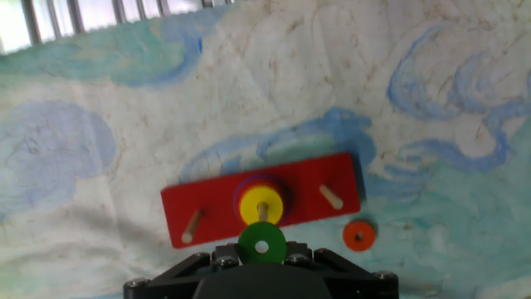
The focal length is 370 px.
How wide should I open the fingers to get around the orange disc at pixel (358, 232)?
(1) 53 mm
(2) 31 mm
2
Work out how far the green disc at pixel (262, 231) is from the camera's viewpoint.
(1) 301 mm
(2) 168 mm
(3) 972 mm
(4) 541 mm
2
How far away from the viewer does the orange disc at pixel (358, 232) sit?
(1) 360 mm
(2) 220 mm
1
